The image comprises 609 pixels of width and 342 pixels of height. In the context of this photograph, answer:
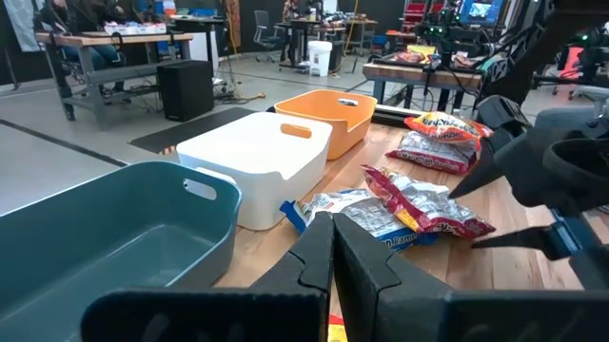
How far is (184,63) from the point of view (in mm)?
3468

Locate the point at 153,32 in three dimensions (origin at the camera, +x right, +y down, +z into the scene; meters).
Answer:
(-1.701, -1.570, 3.398)

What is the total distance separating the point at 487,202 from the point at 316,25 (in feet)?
18.459

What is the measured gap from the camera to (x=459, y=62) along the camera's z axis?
1.820m

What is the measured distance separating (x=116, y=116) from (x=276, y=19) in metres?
3.487

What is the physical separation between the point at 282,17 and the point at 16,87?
4.064m

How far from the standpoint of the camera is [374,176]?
356 millimetres

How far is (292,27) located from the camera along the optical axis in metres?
5.542

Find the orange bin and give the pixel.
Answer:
(328, 113)

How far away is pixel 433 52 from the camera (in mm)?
1995

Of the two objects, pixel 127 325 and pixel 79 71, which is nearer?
pixel 127 325

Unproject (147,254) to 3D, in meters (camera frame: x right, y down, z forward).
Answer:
(-0.164, 0.083, 0.316)

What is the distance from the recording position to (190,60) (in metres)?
3.706

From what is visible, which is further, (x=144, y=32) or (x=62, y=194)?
(x=144, y=32)

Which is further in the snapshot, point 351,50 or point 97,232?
point 351,50

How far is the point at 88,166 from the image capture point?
2388mm

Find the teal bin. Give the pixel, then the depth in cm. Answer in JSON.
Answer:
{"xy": [106, 228], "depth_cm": 30.9}

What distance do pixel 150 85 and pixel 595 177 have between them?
4.280m

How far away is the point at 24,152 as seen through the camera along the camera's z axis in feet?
8.390
